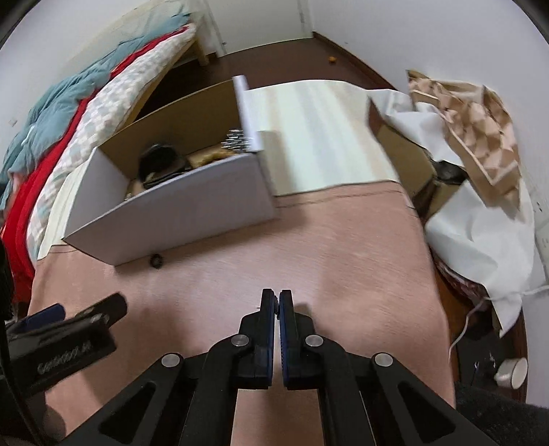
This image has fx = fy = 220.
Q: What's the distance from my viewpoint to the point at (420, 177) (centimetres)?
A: It's roughly 49 cm from the lens.
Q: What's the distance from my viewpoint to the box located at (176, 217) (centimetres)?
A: It's roughly 15 cm from the lens.
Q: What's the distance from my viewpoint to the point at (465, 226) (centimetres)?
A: It's roughly 41 cm from the lens.
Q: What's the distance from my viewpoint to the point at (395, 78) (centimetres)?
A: It's roughly 81 cm from the lens.
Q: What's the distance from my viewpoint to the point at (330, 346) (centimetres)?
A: It's roughly 7 cm from the lens.
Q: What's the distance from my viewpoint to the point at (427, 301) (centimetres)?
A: It's roughly 12 cm from the lens.
